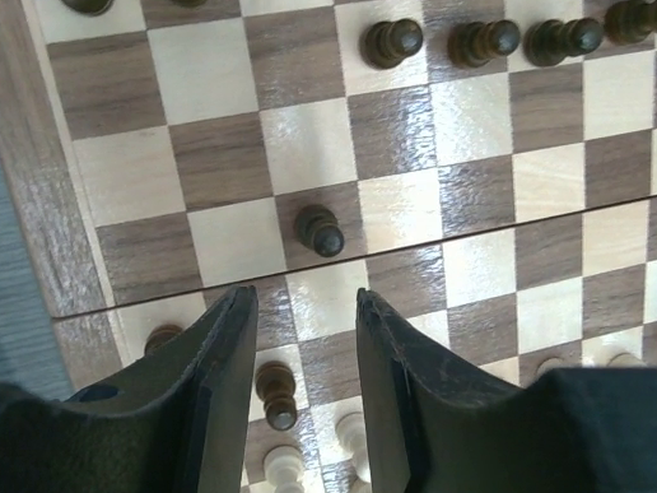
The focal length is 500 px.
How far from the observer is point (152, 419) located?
52 millimetres

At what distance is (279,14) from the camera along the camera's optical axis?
6.30 inches

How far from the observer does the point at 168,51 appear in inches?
6.15

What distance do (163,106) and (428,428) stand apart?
136 millimetres

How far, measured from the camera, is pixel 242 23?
0.16 meters

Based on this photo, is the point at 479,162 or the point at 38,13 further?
the point at 479,162

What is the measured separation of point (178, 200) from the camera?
0.17 metres

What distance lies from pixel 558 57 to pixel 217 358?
0.498ft

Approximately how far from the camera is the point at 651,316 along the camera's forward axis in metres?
0.23

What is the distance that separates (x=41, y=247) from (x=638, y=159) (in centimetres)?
22.7

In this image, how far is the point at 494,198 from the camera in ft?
0.63

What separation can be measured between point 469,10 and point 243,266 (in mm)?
120

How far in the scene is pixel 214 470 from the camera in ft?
0.28

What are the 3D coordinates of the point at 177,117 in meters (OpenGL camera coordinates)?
(-0.050, 0.042, -0.162)

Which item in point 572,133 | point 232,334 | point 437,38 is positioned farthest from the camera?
point 572,133

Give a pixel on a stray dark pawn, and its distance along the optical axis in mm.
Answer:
(318, 231), 157 mm

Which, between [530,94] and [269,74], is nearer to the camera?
[269,74]

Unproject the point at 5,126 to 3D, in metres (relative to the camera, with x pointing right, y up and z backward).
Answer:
(-0.101, 0.038, -0.152)
